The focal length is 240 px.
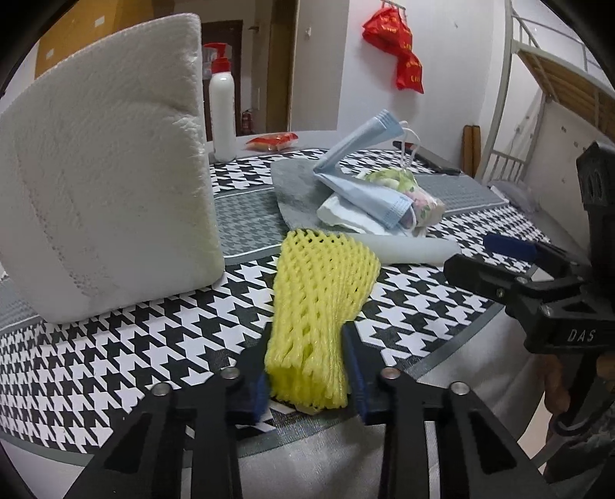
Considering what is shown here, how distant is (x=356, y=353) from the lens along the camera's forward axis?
0.300ft

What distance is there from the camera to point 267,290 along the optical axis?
154 millimetres

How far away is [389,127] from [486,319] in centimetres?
17.5

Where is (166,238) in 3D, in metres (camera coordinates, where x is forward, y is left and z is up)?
(0.112, 0.078, 0.016)

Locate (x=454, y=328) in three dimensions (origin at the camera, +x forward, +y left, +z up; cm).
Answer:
(13.7, -10.1, -4.2)

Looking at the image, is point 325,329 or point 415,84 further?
point 415,84

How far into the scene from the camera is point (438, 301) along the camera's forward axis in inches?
6.06

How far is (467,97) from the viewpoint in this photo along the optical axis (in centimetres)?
130.1

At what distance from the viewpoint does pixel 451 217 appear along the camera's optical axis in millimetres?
248

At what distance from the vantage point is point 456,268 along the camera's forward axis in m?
0.115

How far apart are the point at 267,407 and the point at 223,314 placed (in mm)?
63

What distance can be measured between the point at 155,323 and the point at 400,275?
178 mm

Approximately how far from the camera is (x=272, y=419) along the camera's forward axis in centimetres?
9.6

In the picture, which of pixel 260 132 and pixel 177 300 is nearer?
pixel 177 300

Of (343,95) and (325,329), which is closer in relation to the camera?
(325,329)

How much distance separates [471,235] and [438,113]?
5.967 ft

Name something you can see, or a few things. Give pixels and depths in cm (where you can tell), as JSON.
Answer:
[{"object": "grey cloth", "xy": [296, 188], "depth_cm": 21.3}, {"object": "red snack packet", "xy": [273, 140], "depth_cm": 35.2}, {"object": "yellow foam net sleeve", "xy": [319, 303]}, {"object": "big white foam block", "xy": [104, 169]}]

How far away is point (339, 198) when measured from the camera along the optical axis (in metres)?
0.197
